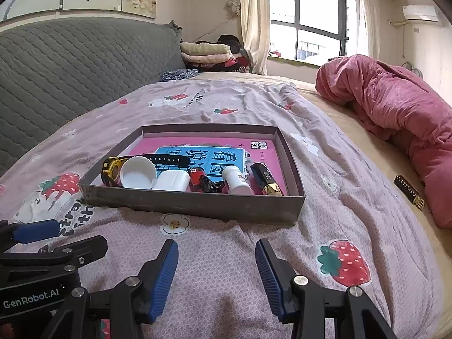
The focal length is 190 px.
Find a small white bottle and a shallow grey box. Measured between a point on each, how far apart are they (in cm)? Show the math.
Small white bottle: pixel (236, 180), depth ~ 22.5 cm
Shallow grey box: pixel (188, 205), depth ~ 21.5 cm
Gap in the image plane ~ 6.1 cm
Depth gap = 22.5 - 21.5 = 1.0 cm
Straight-line distance = sqrt(gap in the image plane**2 + depth gap**2) = sqrt(6.1**2 + 1.0**2) = 6.2 cm
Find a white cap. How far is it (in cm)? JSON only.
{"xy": [138, 173], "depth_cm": 24.7}
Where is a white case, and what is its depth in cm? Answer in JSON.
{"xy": [171, 180], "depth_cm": 23.8}
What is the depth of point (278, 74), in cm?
238.2
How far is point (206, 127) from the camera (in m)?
0.386
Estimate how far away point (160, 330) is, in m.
0.129
